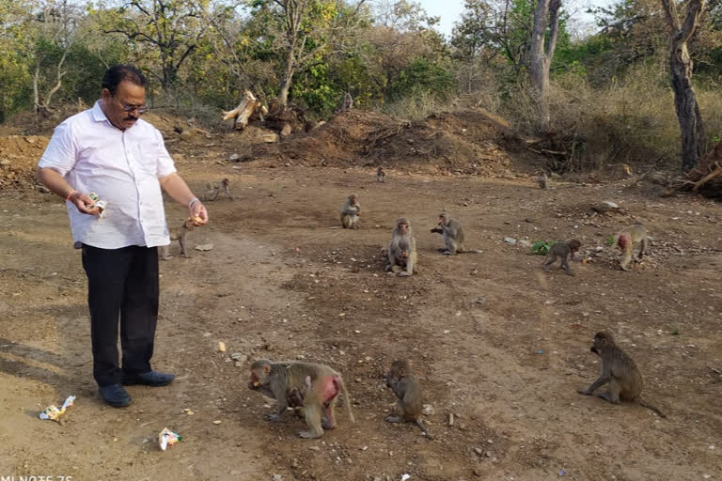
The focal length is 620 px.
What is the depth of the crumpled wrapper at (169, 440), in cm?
433.6
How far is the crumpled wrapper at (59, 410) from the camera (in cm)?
453.9
